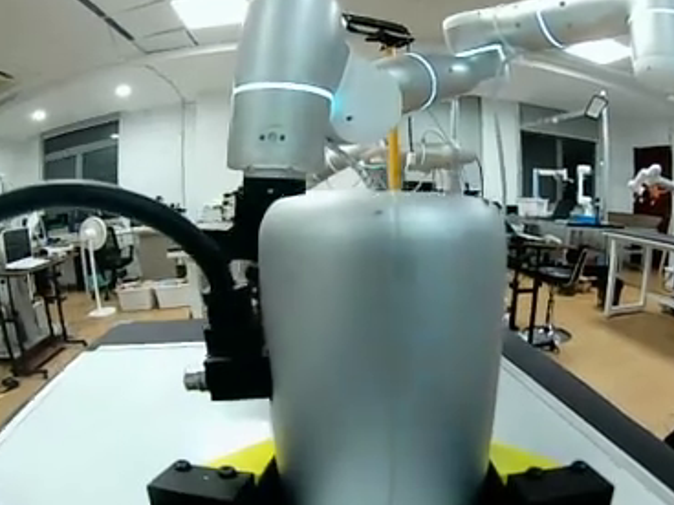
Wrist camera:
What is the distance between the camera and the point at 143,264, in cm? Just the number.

386.2

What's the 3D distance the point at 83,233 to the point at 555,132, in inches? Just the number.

251.5

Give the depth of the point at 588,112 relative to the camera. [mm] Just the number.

3542

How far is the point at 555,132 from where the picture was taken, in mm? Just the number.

5101

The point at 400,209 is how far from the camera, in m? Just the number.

0.069

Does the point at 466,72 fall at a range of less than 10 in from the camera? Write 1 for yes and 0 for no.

0

